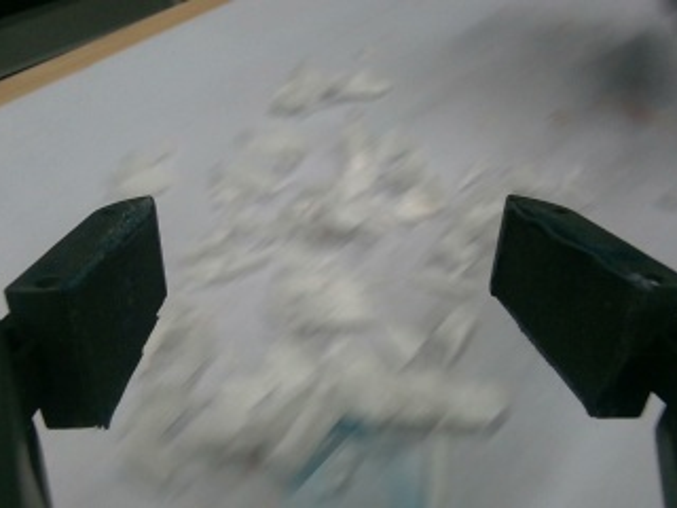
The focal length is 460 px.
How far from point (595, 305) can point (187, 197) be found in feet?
0.738

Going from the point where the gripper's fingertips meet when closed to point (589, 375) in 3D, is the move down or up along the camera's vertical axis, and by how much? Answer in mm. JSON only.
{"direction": "down", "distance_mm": 26}

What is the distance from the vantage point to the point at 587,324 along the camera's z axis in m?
0.083

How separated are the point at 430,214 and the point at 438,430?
11.2cm

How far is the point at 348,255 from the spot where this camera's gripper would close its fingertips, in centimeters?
11.7

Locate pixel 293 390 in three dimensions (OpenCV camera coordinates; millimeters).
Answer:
(-17, 50, 169)

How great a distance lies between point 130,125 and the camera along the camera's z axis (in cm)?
31.5

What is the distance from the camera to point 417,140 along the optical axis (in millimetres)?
284

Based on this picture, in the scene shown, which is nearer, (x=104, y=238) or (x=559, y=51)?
(x=104, y=238)

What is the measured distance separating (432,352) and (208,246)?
12.2 cm

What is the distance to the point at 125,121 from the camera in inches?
12.51

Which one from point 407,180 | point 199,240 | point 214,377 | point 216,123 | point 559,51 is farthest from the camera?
point 559,51

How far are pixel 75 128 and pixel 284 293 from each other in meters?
0.225

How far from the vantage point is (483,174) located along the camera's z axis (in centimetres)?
26.0

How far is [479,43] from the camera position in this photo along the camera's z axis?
0.369 meters

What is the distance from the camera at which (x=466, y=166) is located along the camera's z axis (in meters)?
0.267

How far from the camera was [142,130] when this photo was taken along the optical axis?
1.016 ft

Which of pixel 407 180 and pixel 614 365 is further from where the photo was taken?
pixel 407 180

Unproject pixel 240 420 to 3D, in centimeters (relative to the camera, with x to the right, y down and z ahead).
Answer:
(-3.5, 5.9, 16.0)

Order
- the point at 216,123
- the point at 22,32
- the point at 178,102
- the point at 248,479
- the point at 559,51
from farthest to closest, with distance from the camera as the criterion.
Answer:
1. the point at 22,32
2. the point at 559,51
3. the point at 178,102
4. the point at 216,123
5. the point at 248,479

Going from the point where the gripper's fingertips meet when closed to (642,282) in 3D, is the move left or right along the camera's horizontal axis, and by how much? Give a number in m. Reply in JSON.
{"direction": "right", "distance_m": 0.049}

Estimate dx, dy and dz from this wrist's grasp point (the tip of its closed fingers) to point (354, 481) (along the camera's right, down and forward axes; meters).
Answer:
(0.008, 0.082, 0.049)

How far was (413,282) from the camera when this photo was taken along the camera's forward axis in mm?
211

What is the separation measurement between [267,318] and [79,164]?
7.25 inches

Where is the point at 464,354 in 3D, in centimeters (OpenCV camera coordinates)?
(5.0, 4.0, 18.7)

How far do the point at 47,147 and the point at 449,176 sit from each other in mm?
267

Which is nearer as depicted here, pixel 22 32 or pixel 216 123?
pixel 216 123
